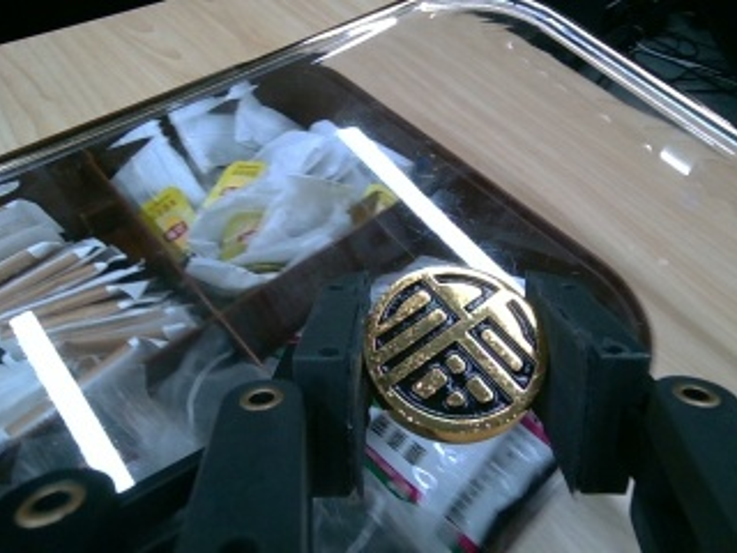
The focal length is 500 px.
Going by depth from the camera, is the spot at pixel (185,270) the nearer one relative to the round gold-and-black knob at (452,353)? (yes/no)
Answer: No
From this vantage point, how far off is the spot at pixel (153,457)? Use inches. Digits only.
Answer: 6.2
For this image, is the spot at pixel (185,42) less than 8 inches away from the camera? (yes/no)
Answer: No
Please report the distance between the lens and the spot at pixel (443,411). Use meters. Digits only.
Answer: 0.084
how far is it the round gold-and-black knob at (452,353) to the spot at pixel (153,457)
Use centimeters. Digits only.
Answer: 11.3
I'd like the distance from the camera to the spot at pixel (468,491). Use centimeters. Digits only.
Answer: 16.3
